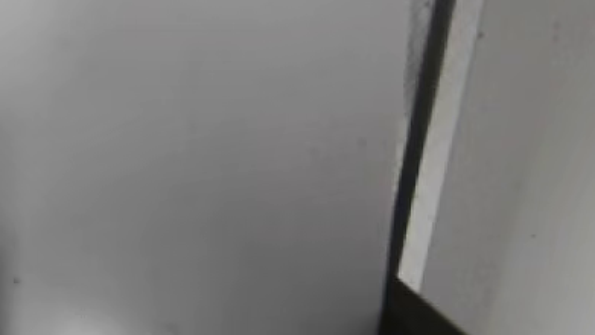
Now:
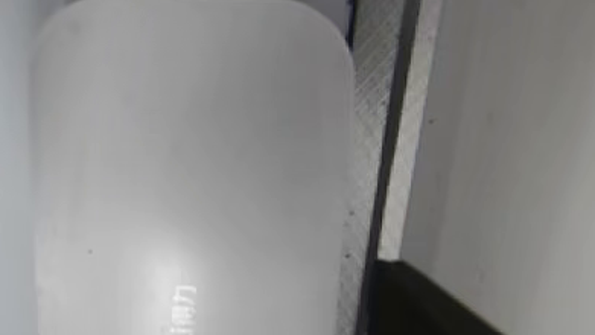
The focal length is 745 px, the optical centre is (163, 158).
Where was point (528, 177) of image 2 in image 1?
out of view
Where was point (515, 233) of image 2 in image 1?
[589, 175]
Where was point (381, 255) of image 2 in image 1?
[416, 203]
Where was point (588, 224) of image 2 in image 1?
out of view
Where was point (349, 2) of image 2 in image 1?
out of view
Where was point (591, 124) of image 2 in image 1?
out of view
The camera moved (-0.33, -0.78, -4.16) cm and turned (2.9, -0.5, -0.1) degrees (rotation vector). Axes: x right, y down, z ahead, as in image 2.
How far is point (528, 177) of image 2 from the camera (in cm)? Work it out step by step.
In image 1: out of view, so can't triangulate
Depth ≈ 18.2 cm
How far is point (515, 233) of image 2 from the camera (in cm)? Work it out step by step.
In image 1: (589, 175)
Lens distortion: small
Corrected for the turn = (589, 175) rotated by (-2.9, 0.5, 0.1) degrees = (599, 214)
Parallax in x = 599 - 515 = 84 px
Pixels from centre = 599 - 163 = 436 px
Depth = (focal length · move right - pixels from centre · move ahead) / parallax = (745 · (-0.33) - 436 · (-4.16)) / 84 = (-245.85 - (-1813.76)) / 84 = 1567.91 / 84 = 18.7 cm
